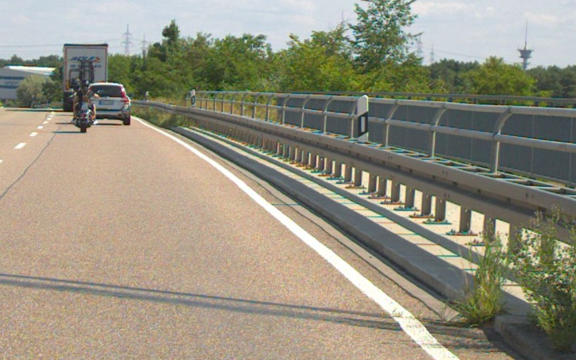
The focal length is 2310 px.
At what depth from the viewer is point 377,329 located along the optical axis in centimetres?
1452

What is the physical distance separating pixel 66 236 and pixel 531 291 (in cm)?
996

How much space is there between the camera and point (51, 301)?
52.5 ft

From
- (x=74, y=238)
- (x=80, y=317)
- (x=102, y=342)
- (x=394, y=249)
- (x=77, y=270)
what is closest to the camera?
(x=102, y=342)

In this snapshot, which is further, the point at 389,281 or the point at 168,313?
the point at 389,281

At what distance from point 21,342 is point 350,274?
5.19 metres

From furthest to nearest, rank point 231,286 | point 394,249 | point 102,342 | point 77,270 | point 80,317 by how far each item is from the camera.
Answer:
point 394,249, point 77,270, point 231,286, point 80,317, point 102,342

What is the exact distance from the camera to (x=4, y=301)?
16.0 metres

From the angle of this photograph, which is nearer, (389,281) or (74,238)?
(389,281)

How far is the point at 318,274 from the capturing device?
1846cm

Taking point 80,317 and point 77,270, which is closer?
point 80,317

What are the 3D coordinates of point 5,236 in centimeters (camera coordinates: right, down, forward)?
(-272, 55, 2215)

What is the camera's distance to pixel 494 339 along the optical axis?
1393 cm

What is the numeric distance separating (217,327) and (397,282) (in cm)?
358

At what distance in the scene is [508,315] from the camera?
14.0m

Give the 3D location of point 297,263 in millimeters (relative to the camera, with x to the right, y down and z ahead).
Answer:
(82, 702, 19521)

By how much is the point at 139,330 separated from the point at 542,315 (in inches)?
98.7

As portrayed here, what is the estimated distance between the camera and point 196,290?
1692 centimetres

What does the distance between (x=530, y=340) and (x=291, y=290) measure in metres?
3.86

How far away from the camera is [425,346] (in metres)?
13.8

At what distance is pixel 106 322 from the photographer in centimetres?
1474

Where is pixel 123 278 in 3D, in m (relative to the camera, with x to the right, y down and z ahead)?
(-1.27, 0.75, 17.79)

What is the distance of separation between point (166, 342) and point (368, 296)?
3115 mm
